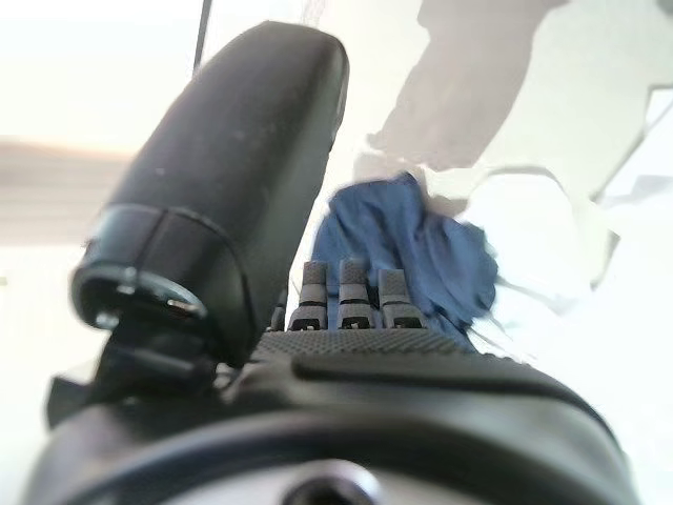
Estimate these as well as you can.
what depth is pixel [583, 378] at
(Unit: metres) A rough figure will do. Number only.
0.26

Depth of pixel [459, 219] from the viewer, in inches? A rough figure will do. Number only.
14

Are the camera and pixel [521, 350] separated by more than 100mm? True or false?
true

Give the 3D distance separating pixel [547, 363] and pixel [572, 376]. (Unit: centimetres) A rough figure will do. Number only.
2

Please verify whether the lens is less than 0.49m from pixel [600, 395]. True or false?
true

